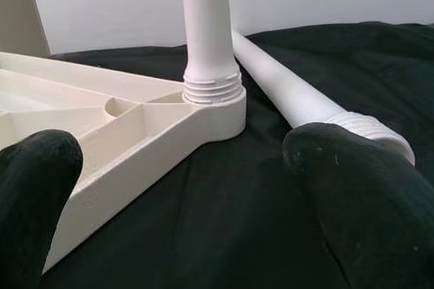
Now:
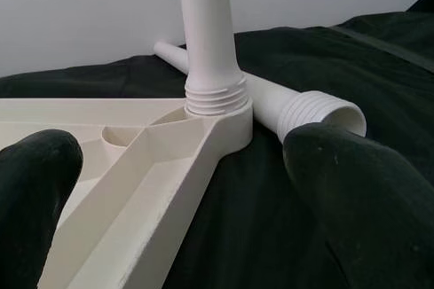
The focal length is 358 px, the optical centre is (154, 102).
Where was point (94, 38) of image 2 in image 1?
[160, 20]
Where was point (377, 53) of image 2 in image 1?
out of view
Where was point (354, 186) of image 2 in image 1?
on the gripper
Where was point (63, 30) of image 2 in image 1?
[130, 11]
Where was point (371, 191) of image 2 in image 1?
on the gripper
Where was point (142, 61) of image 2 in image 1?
hidden
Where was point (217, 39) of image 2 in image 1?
moved
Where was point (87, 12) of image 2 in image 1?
out of view
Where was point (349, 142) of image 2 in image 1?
on the gripper
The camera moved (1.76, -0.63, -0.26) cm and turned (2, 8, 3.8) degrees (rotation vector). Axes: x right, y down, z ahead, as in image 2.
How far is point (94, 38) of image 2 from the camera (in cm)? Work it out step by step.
Match in image 1: (160, 20)
Lens distortion: small
Corrected for the turn = (160, 20) rotated by (-2, -8, -3.8) degrees = (105, 34)
Parallax in x = 105 - 94 = 11 px
Pixels from centre = 105 - 154 = -49 px
Depth = (focal length × move right - pixels from centre × move ahead) / parallax = (358 × 1.76 - (-49) × (-0.26)) / 11 = (630.08 - 12.74) / 11 = 617.34 / 11 = 56.1 cm
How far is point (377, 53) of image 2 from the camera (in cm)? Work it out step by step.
Match in image 1: out of view, so can't triangulate
Estimated depth ≈ 43.2 cm
